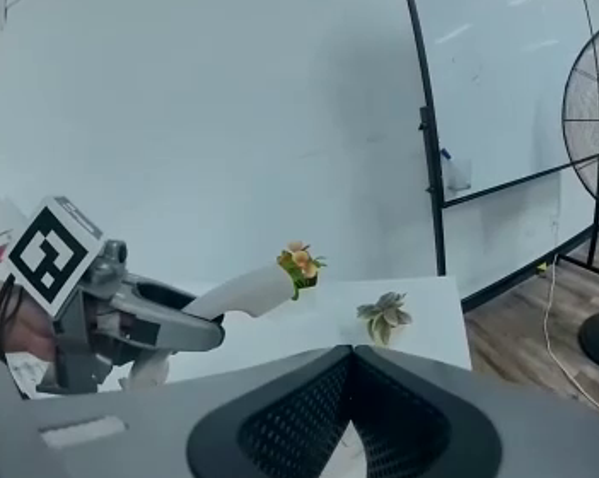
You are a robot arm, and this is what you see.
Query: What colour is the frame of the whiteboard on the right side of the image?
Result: Black
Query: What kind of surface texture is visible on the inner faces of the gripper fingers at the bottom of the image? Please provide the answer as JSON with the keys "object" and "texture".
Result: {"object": "gripper fingers", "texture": "perforated or dimpled grid"}
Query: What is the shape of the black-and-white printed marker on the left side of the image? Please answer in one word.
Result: Square
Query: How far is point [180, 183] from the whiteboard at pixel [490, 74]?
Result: 114.6 centimetres.
